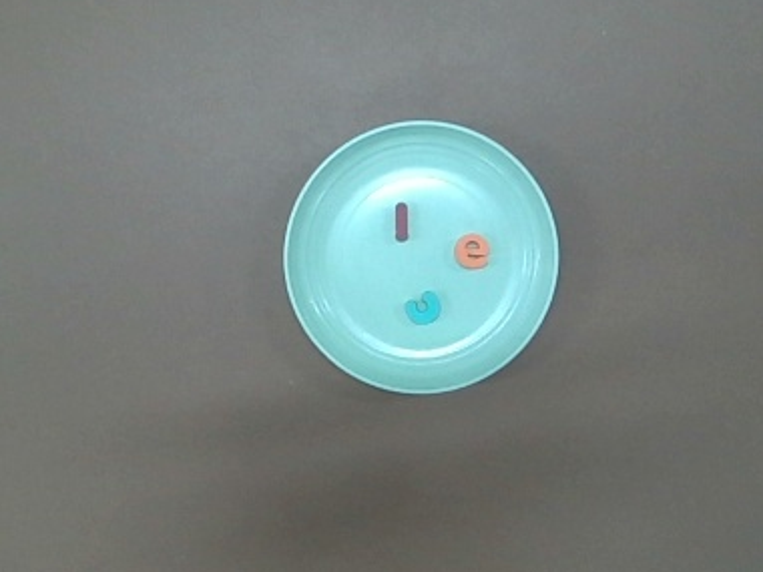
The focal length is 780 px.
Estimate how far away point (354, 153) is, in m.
0.560
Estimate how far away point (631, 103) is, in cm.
56.8
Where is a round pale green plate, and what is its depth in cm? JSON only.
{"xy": [354, 279], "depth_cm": 58.1}
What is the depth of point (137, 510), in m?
0.618
